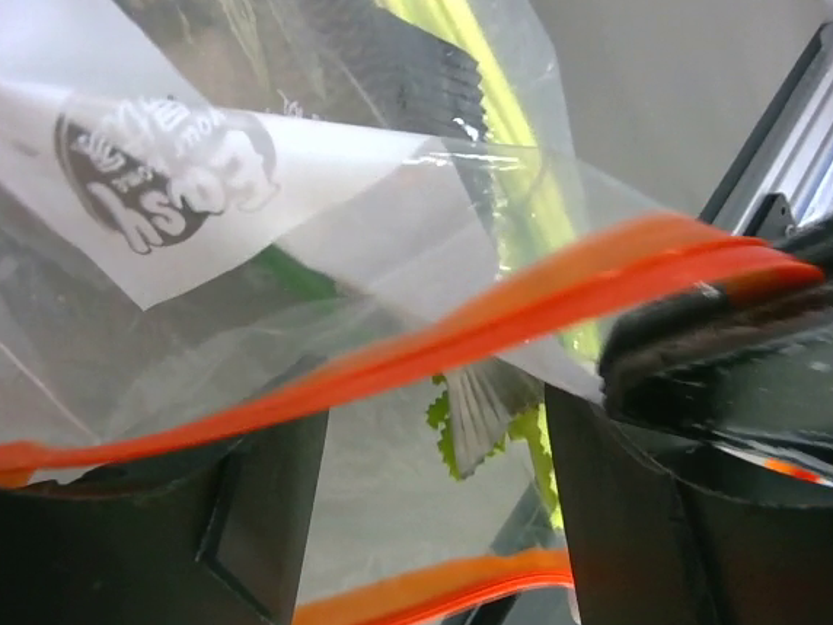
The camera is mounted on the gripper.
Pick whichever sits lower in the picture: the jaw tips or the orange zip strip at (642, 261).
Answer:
The jaw tips
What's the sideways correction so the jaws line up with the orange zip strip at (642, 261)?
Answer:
Right: 1.0 inches
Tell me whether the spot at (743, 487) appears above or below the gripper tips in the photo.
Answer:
Below
